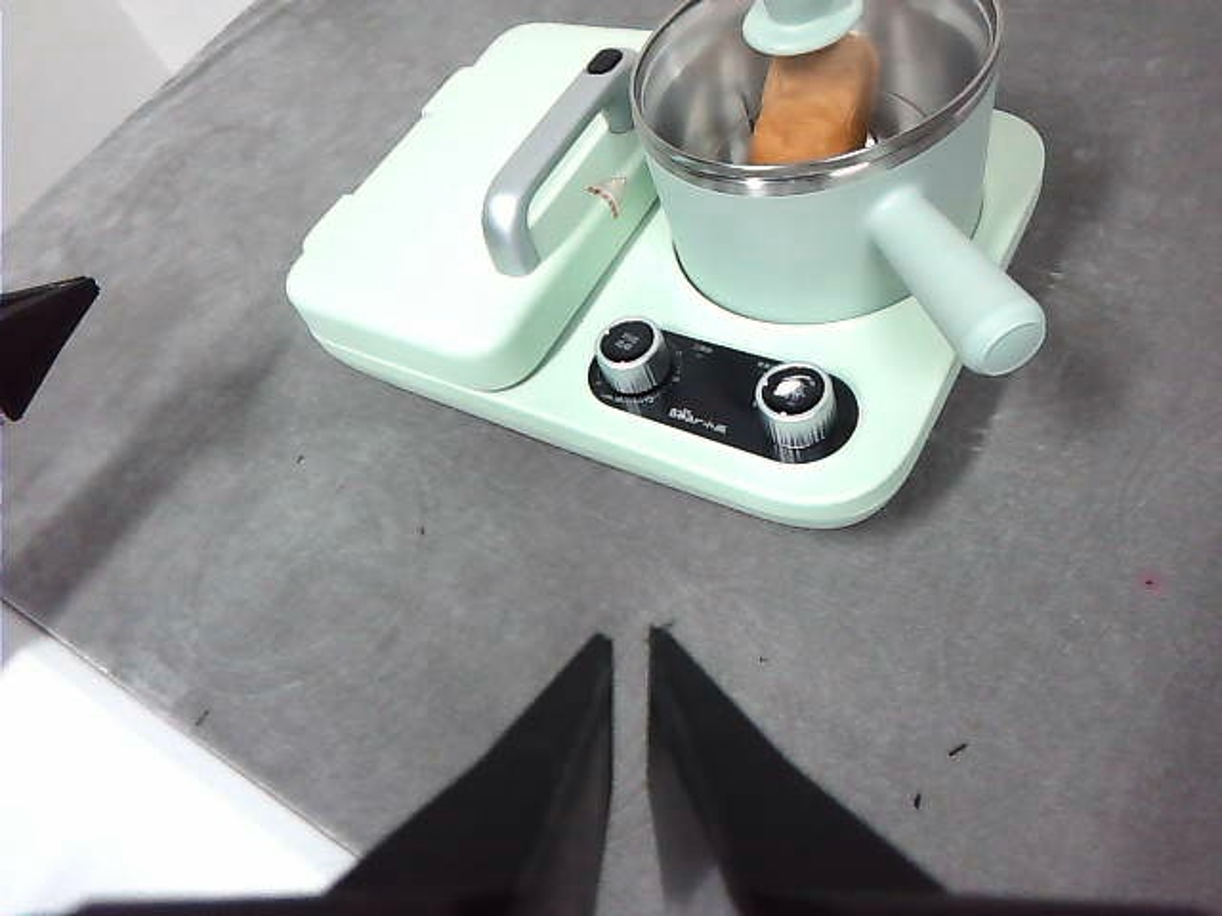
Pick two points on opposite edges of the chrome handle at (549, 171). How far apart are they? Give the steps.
True size ≈ 13.1 cm
Edge pixels: (492, 256), (632, 51)
Apparent size = √((632 - 492)² + (256 - 51)²) = 248 px
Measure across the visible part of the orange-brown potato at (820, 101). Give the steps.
True size ≈ 4.8 cm
Edge pixels: (764, 90), (871, 112)
Apparent size = √((871 - 764)² + (112 - 90)²) = 109 px
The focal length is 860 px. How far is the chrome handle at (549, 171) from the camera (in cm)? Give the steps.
Depth = focal length · true size / apparent size = 860 · 13.1 / 248 = 45.4 cm
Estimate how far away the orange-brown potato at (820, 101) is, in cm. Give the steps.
Depth = focal length · true size / apparent size = 860 · 4.8 / 109 = 37.9 cm
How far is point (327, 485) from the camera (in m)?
0.51
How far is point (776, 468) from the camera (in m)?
0.37
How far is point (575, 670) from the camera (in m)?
0.11
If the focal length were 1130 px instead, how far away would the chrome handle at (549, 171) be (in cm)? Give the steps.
Depth = focal length · true size / apparent size = 1130 · 13.1 / 248 = 59.7 cm
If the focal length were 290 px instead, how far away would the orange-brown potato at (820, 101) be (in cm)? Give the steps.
Depth = focal length · true size / apparent size = 290 · 4.8 / 109 = 12.8 cm
